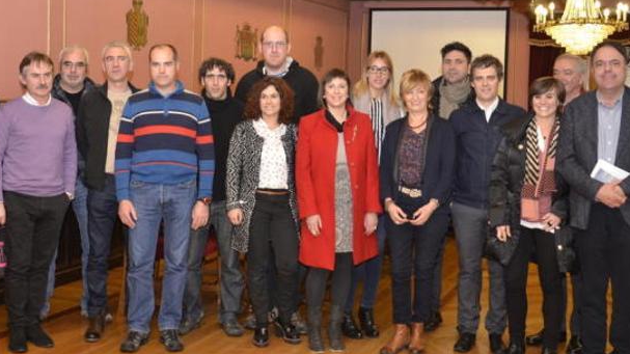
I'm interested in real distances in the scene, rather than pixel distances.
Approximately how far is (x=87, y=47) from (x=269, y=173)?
8.02 feet

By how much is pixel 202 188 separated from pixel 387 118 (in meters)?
1.14

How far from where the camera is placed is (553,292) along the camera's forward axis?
400cm

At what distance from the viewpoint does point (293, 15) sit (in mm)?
9164

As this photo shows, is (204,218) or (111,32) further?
(111,32)

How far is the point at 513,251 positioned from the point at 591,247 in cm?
37

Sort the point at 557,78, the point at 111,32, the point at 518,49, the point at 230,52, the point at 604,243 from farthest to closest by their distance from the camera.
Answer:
the point at 518,49
the point at 230,52
the point at 111,32
the point at 557,78
the point at 604,243

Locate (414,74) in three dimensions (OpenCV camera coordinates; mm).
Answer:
(497, -513, 4133)

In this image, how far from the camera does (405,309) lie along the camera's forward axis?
14.0 ft

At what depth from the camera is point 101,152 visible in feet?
14.4

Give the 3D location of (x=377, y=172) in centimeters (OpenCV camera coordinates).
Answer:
(32, -2, 423)

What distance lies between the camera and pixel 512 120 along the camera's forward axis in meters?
4.01

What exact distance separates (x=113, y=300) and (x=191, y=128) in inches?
67.0

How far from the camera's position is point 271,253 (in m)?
4.38

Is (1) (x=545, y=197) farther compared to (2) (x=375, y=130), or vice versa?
(2) (x=375, y=130)

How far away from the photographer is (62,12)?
5.65 metres

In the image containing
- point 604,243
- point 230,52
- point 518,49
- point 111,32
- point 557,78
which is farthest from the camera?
point 518,49

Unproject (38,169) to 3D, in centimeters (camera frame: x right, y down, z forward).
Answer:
(-136, -4, 404)

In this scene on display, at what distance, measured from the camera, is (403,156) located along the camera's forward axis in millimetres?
4131

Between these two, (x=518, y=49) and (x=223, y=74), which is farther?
(x=518, y=49)

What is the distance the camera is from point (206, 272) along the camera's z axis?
19.7 ft

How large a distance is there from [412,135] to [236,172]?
91 centimetres

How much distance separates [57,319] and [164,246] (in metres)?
0.96
